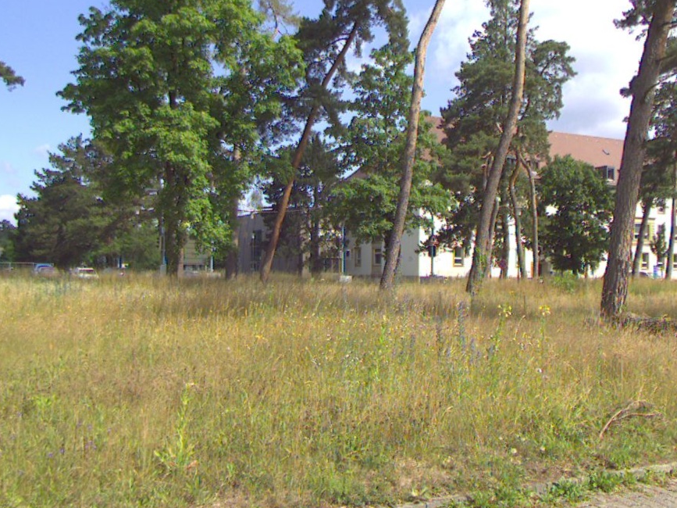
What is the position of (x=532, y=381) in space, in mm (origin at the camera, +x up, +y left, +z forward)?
(-1112, -1743, 7041)

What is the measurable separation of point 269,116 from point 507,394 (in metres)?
38.7

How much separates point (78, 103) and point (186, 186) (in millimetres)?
7575

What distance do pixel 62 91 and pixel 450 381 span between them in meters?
38.0

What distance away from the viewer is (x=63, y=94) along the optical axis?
132ft

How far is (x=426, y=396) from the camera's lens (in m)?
6.34

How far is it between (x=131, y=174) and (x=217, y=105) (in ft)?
20.7

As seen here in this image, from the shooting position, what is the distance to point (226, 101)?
3802 cm

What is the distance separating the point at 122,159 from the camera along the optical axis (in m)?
36.6

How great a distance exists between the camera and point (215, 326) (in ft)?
30.7

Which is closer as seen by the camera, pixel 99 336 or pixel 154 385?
pixel 154 385

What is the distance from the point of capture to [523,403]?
6383mm

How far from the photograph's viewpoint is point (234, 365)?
7153 millimetres

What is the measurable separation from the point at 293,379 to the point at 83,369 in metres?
1.92

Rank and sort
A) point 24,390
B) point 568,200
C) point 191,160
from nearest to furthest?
point 24,390 < point 191,160 < point 568,200

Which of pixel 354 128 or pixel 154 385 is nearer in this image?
pixel 154 385

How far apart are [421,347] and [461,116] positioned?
52.6m

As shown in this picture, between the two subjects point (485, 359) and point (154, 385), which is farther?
point (485, 359)

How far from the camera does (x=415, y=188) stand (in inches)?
1609

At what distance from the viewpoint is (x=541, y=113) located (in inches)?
2558

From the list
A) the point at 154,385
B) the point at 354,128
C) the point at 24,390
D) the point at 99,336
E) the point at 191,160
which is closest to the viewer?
the point at 24,390

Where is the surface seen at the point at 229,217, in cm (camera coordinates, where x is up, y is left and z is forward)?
(186, 586, 4054)

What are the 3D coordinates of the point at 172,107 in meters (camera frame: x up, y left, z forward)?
(6.55, 7.74, 35.58)
